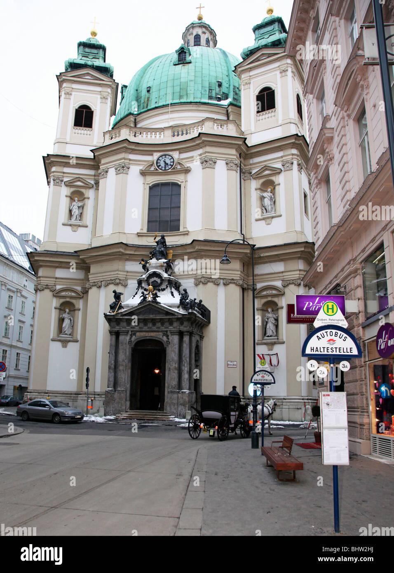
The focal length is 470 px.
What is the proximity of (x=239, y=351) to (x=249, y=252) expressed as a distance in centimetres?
696

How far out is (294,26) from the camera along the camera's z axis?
2092 centimetres

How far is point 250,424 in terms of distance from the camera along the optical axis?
66.9 ft

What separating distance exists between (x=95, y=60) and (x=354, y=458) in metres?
41.2

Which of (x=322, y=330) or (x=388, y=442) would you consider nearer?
(x=322, y=330)

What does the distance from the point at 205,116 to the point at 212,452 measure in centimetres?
3179

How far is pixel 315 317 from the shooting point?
1628 cm

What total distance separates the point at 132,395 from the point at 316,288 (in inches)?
546

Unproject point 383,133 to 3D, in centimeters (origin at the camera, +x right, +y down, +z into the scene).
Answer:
(456, -375, 1141)

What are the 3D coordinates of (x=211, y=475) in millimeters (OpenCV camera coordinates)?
(299, 3989, 9828)

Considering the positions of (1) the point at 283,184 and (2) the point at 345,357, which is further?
(1) the point at 283,184

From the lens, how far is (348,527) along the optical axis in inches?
243

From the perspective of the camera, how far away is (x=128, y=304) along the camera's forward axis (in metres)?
29.4

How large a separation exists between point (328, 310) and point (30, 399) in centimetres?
2935

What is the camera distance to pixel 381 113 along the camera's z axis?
11625 mm

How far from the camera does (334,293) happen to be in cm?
1566

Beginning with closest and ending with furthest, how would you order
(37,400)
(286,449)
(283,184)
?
(286,449)
(37,400)
(283,184)

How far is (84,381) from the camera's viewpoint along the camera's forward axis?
31.7m

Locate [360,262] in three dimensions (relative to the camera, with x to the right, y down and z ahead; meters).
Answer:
(4.81, -0.70, 13.73)

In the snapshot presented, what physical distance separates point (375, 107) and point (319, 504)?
9.82 metres

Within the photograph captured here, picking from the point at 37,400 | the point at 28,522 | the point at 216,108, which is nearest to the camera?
the point at 28,522

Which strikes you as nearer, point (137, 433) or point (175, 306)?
point (137, 433)

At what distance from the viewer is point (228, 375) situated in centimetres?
2962
